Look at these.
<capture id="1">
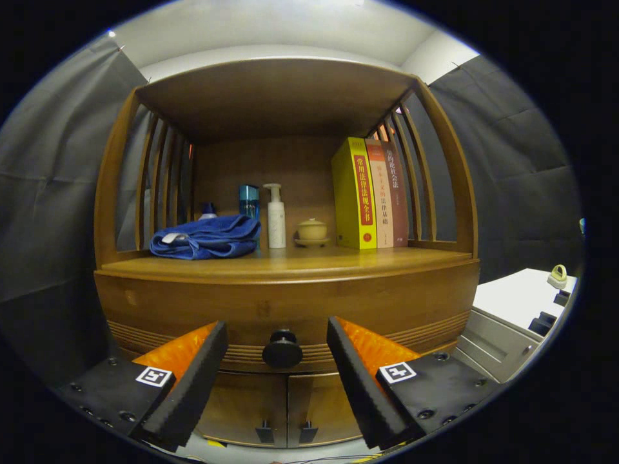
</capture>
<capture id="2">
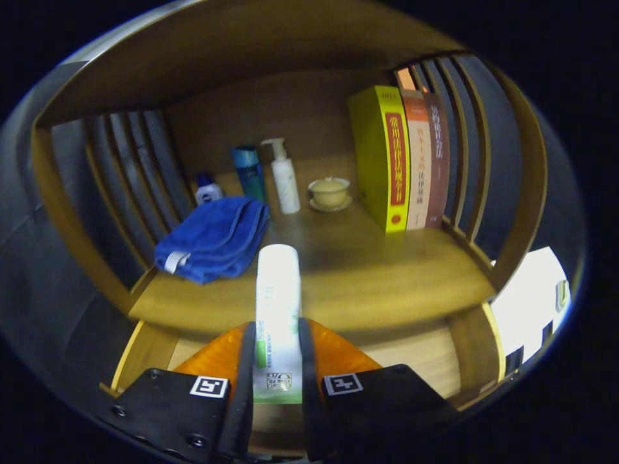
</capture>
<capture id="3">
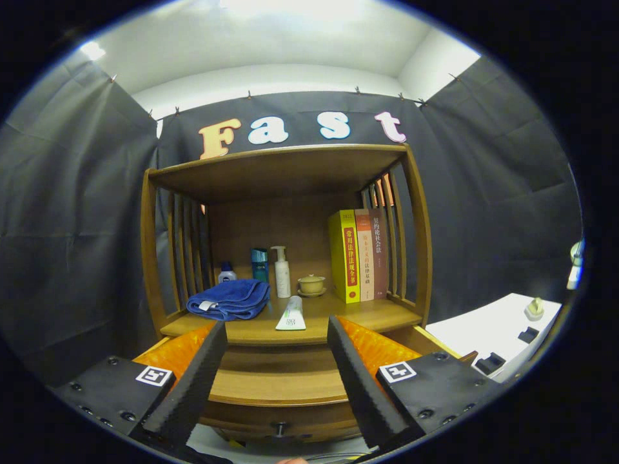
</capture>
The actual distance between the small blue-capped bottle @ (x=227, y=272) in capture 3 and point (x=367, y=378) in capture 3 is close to 0.61 m.
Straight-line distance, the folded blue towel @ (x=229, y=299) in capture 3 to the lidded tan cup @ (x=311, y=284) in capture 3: 0.24 m.
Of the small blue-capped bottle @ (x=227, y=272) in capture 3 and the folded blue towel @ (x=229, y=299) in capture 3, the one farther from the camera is the small blue-capped bottle.
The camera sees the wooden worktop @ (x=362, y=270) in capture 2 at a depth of 0.26 m.
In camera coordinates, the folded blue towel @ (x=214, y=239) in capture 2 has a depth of 0.27 m.
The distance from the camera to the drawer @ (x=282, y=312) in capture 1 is 0.20 m.
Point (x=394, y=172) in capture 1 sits 0.43 m from the camera.
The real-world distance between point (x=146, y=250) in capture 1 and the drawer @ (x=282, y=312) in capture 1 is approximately 0.33 m.
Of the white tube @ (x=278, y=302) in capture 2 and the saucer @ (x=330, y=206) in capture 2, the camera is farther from the saucer.
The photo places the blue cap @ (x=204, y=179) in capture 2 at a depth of 0.40 m.
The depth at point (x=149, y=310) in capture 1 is 0.18 m.
